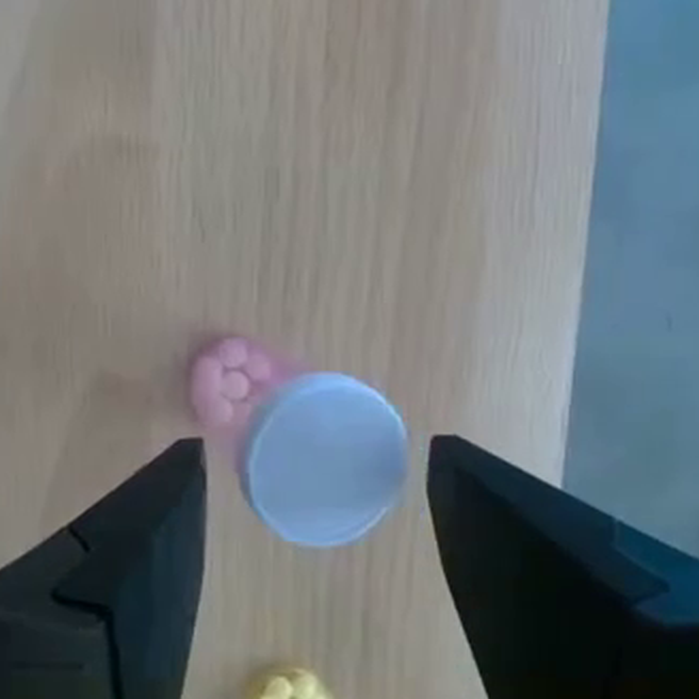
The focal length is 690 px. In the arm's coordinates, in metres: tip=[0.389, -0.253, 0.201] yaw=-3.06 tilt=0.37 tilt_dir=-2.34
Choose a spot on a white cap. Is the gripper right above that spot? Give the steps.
White cap: at (322, 448)
Where the gripper would land: (330, 463)
Error right in the picture: about -0.003 m
Error up in the picture: about 0.003 m
Picture right, in the arm's axes = (cos(yaw), sin(yaw)) = (cos(-3.06), sin(-3.06)) = (-0.997, -0.082)
Picture up, in the arm's axes = (-sin(yaw), cos(yaw)) = (0.082, -0.997)
Move = error right * picture right + error up * picture up = -0.003 * (-0.997, -0.082) + 0.003 * (0.082, -0.997) = (0.003, -0.003) m
New position = tip + move = (0.389, -0.253) + (0.003, -0.003) = (0.392, -0.256) m
Length of the move = sqrt(0.003^2 + (-0.003)^2) = 0.004 m
Lined up (within 0.02 m)? 0.004 < 0.02, so yes
